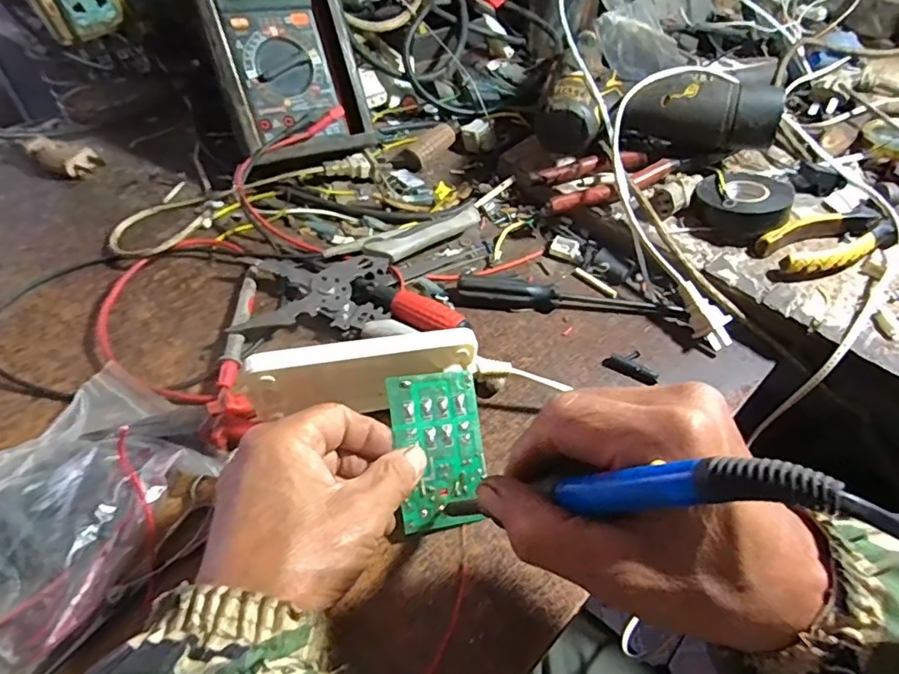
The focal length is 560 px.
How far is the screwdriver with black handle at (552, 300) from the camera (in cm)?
42.5
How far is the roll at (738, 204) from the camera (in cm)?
46.1
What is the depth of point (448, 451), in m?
0.318
